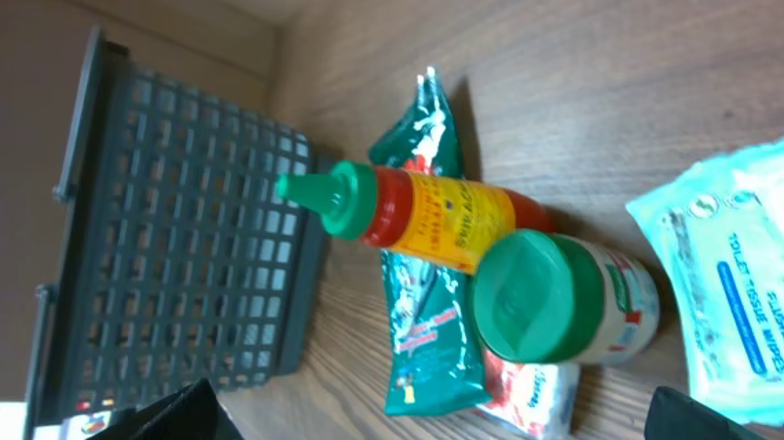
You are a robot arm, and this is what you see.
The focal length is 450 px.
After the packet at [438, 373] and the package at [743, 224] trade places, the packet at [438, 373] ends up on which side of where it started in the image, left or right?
Right
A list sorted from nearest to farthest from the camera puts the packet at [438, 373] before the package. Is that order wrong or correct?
Wrong
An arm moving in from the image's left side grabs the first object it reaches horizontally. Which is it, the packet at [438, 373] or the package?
The packet
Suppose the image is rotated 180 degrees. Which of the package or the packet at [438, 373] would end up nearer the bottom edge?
The package
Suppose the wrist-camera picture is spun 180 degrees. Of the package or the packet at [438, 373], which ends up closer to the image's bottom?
The package
